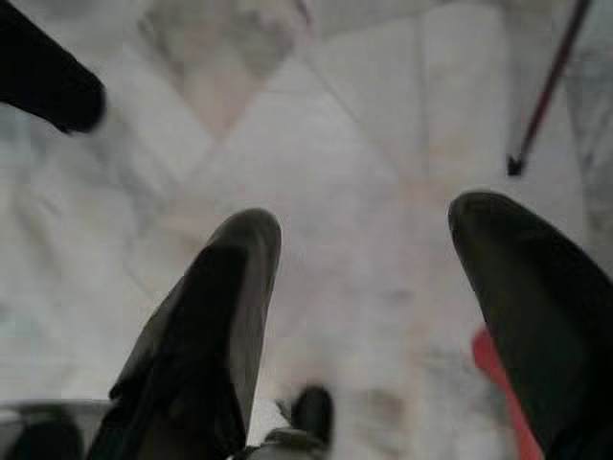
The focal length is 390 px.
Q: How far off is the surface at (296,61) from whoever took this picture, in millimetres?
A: 722 mm.
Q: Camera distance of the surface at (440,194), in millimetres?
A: 657 mm.
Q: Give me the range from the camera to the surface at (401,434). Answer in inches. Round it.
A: 24 in.
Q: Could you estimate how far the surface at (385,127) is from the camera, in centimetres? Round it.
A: 68 cm.
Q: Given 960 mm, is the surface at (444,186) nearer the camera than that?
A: Yes.
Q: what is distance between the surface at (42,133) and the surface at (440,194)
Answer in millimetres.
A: 822 mm.
